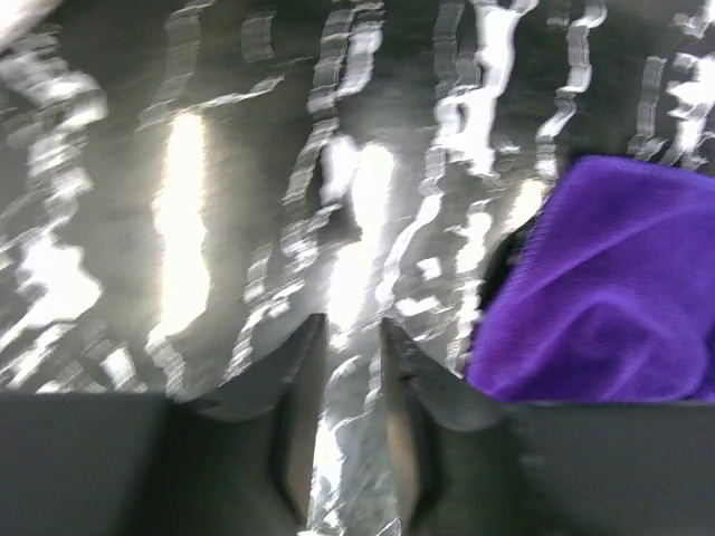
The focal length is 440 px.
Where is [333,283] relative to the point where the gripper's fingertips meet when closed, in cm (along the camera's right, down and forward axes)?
(-1.0, -1.4, 5.4)

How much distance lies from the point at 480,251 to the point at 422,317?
43 millimetres

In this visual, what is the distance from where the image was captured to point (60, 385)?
208 millimetres

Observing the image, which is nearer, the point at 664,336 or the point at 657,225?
the point at 657,225

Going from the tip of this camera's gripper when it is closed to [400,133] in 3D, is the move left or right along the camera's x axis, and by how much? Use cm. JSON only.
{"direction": "right", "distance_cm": 1.9}

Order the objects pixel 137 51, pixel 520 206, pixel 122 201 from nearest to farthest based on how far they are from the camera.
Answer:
pixel 137 51, pixel 122 201, pixel 520 206

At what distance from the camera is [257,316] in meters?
0.206

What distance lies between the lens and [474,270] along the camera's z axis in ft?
0.688

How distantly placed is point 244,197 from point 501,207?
114 millimetres

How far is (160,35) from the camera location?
155mm

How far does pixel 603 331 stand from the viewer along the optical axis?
226mm

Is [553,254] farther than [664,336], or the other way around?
[664,336]

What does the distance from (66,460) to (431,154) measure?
0.571 ft

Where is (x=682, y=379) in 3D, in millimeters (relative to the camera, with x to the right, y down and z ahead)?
(184, 61, 245)

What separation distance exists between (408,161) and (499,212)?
0.165 ft

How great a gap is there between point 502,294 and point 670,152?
0.100 meters

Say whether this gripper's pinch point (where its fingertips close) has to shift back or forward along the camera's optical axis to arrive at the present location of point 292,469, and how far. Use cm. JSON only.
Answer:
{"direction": "back", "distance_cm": 6.7}

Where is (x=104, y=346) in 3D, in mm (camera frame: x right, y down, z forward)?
(-119, 35, 202)

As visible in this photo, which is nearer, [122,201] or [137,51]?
[137,51]

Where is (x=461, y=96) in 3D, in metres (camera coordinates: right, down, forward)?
(0.042, -0.072, 0.177)

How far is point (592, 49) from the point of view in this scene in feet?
0.576

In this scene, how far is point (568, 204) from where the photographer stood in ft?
0.660

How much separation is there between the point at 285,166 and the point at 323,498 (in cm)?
19.8

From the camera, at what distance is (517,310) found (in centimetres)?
22.0

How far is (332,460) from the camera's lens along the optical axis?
249 millimetres

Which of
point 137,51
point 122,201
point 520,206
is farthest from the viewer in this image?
point 520,206

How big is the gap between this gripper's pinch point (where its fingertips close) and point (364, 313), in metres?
0.063
